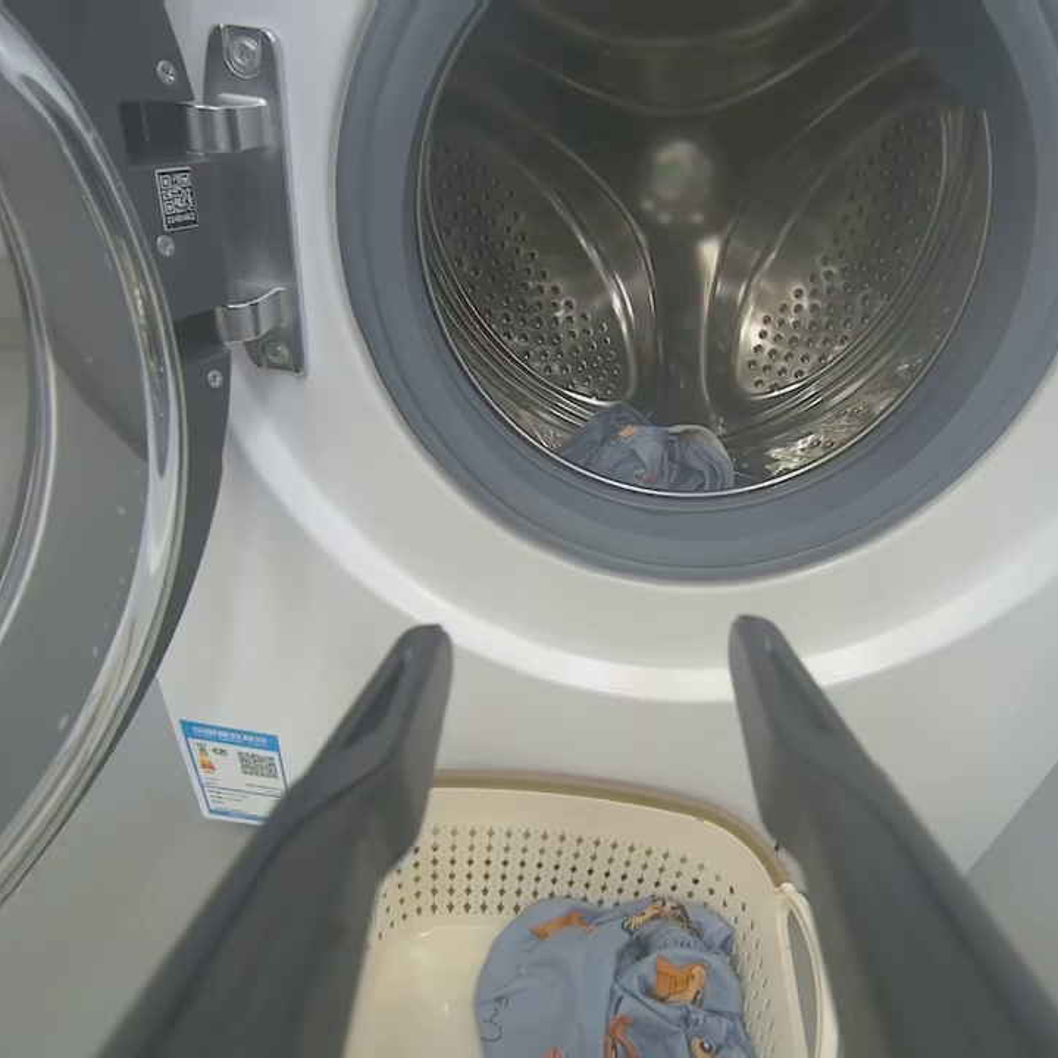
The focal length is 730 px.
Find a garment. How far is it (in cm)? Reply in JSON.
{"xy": [606, 979], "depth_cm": 43.0}
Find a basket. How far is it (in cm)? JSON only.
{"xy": [528, 839], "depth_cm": 48.7}
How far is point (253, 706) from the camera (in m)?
0.453
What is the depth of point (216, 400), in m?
0.301
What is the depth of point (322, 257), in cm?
31.2
